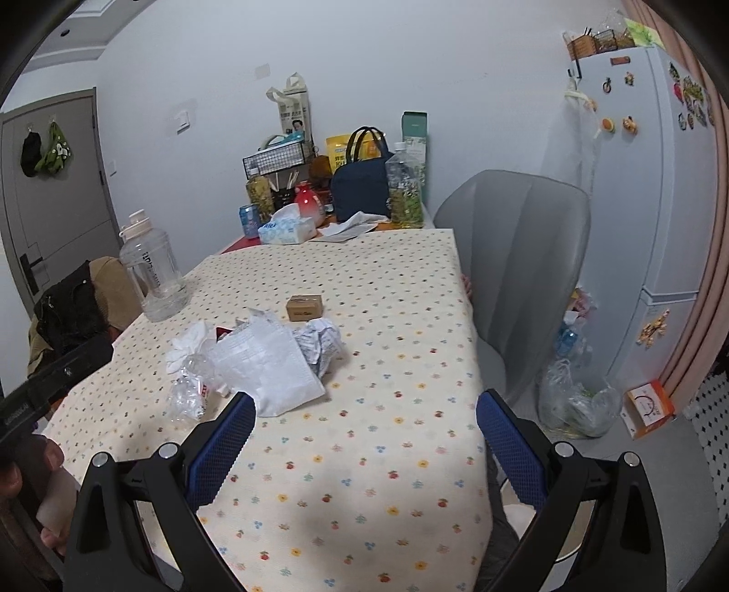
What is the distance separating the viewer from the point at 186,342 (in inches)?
14.36

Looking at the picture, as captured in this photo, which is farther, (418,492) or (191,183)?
(191,183)

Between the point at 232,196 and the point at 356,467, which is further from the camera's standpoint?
the point at 232,196

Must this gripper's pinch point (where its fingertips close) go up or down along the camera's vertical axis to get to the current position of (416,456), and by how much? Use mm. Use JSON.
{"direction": "down", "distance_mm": 83}

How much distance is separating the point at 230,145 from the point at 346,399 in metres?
1.245

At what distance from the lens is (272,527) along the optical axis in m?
0.163

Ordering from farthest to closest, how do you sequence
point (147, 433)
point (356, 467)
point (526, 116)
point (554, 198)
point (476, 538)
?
1. point (526, 116)
2. point (554, 198)
3. point (147, 433)
4. point (356, 467)
5. point (476, 538)

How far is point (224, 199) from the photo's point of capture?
3.699 feet

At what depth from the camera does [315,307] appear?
386 millimetres

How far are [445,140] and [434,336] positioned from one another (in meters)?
0.923

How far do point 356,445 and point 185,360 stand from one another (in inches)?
8.95

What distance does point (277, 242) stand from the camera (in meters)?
0.712

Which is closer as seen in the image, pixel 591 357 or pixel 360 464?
pixel 360 464

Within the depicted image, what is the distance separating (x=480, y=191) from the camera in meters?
0.678

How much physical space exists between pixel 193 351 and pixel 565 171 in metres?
1.346

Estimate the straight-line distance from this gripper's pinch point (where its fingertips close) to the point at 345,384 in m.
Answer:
0.167

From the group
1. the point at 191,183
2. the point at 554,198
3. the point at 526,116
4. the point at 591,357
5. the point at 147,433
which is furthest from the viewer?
the point at 191,183

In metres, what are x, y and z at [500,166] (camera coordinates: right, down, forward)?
(0.544, -0.585, 0.918)

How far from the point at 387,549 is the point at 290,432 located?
0.142m

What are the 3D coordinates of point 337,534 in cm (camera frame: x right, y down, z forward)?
(-2.0, 16.4, 15.7)

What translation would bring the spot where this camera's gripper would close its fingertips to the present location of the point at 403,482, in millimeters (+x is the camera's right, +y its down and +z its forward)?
(30, 98, 62)

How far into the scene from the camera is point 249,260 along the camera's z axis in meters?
0.664

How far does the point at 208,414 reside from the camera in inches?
10.51

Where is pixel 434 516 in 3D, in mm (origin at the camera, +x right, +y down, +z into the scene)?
(52, 151, 162)

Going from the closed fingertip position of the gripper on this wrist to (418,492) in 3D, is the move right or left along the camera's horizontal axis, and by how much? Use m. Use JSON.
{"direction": "right", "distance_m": 0.041}

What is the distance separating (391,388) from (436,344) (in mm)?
84

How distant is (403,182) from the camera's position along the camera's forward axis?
0.642 meters
